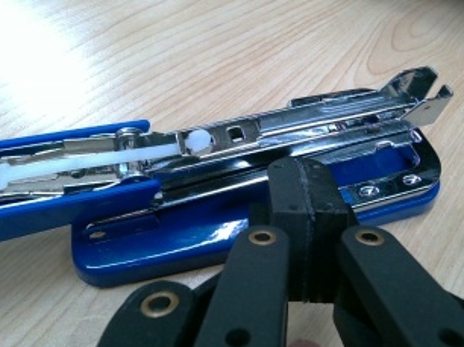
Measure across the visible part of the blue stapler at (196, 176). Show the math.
Physical size ≈ 4.4 cm
Opposite edges: (188, 128), (212, 264)
Size in pixels = √((212 - 188)² + (264 - 128)²) = 138 px
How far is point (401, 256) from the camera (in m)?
0.065
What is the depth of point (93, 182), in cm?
8.9
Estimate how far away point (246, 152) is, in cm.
10.0
